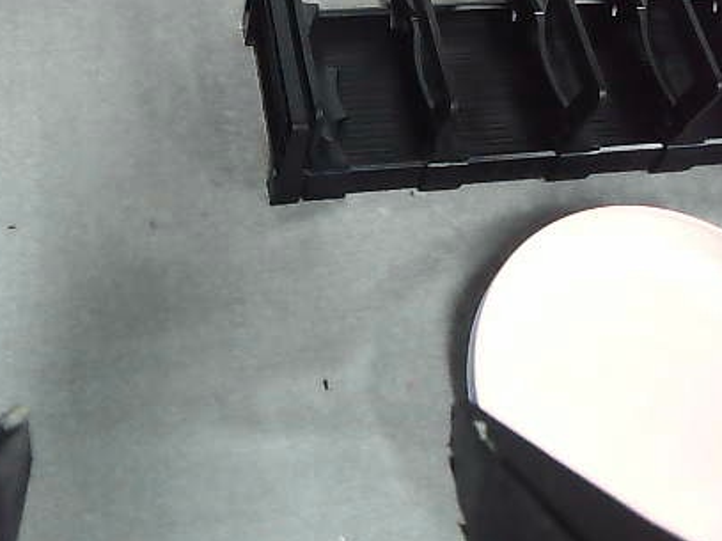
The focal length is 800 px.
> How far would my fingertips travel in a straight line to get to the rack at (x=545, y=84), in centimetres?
39 cm
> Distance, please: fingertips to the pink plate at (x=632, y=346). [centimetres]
36 cm
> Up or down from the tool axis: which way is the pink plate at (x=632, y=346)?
down
